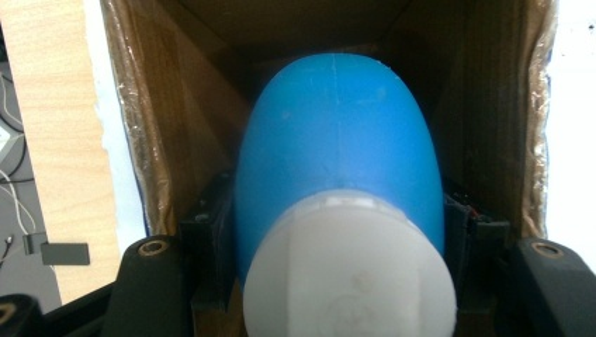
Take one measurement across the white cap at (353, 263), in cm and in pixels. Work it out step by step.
Real size ≈ 3.7 cm
Edges: (252, 263), (443, 263)
Size in the image = 443 − 252 = 191 px
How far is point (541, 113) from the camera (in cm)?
6.9
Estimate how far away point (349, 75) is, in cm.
7.6
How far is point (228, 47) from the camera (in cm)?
15.3
